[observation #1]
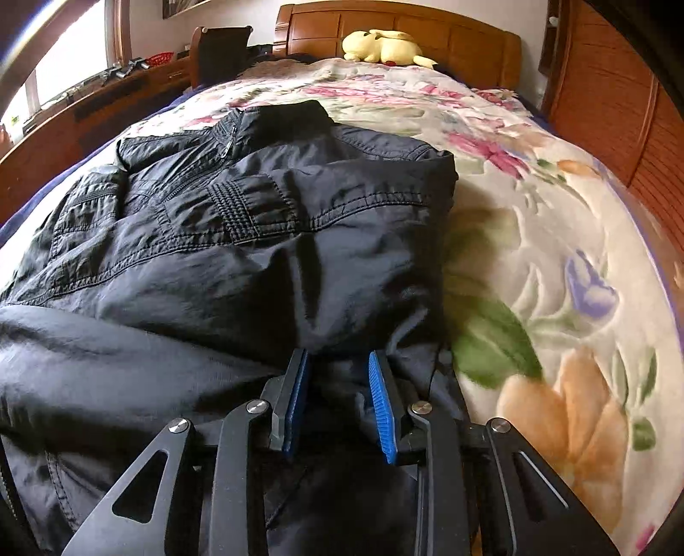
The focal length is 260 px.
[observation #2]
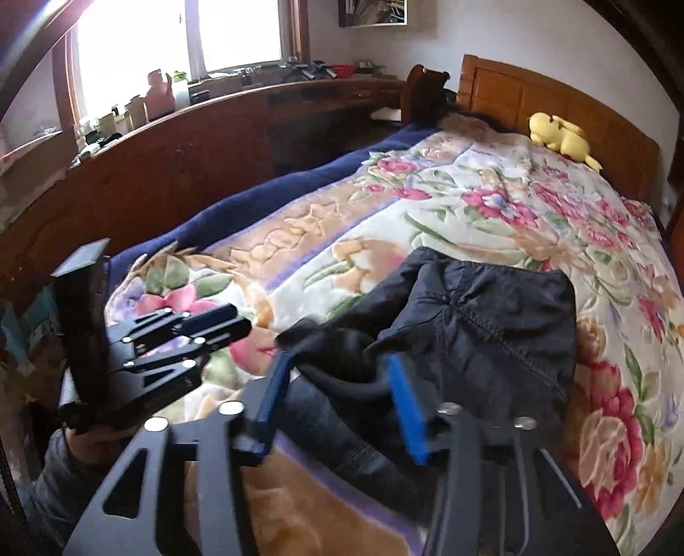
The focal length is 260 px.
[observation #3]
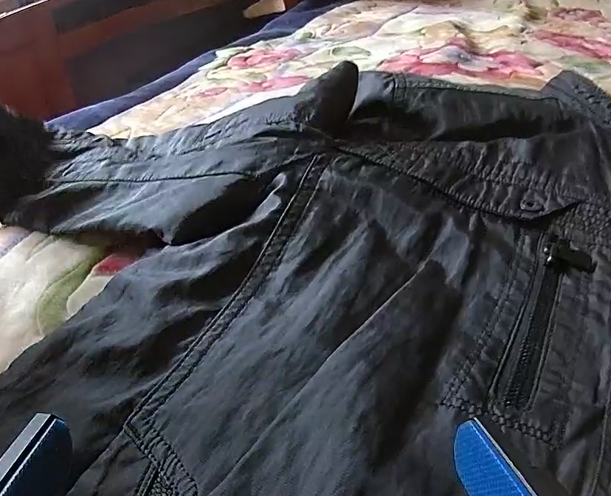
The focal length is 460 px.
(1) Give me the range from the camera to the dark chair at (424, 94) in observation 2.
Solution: About 86.7 centimeters
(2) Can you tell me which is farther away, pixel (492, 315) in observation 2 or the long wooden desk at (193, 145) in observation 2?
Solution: The long wooden desk at (193, 145) in observation 2
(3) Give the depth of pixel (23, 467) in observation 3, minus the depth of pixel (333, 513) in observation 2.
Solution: -6.9 centimeters
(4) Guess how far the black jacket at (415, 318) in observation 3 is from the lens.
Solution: About 21.1 centimeters
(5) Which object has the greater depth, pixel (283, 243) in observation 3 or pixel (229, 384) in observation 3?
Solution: Pixel (283, 243) in observation 3
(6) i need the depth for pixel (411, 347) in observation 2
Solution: About 21.8 centimeters
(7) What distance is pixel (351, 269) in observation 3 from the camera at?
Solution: About 24.2 centimeters
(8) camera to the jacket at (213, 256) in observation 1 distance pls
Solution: About 12.5 centimeters
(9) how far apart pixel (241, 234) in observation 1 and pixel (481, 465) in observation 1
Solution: About 14.7 centimeters
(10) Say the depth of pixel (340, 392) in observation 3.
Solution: About 18.7 centimeters
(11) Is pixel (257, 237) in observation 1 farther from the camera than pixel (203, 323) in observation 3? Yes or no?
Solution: No
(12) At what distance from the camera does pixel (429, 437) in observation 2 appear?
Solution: About 6.6 centimeters
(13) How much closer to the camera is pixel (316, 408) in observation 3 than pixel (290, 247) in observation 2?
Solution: 19.9 centimeters
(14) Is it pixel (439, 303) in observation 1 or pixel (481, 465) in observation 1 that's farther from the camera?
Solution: Pixel (439, 303) in observation 1
